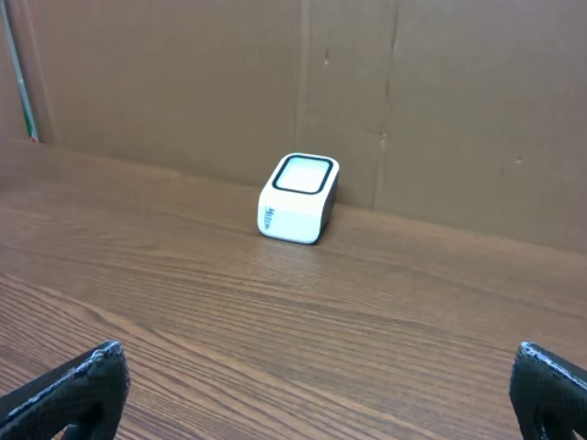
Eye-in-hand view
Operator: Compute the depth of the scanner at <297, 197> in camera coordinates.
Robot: 529 mm
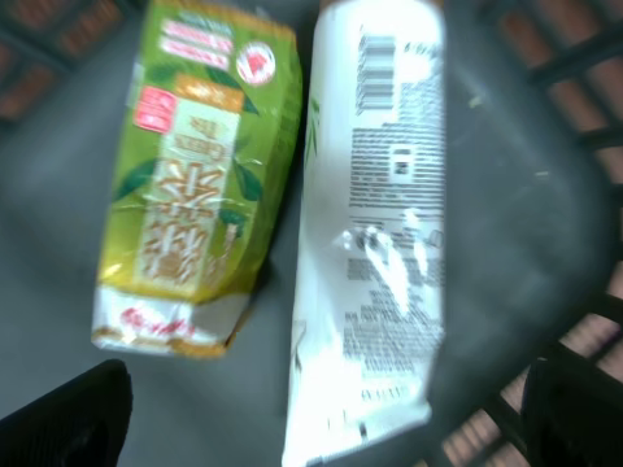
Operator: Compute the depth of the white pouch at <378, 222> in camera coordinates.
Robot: 161 mm
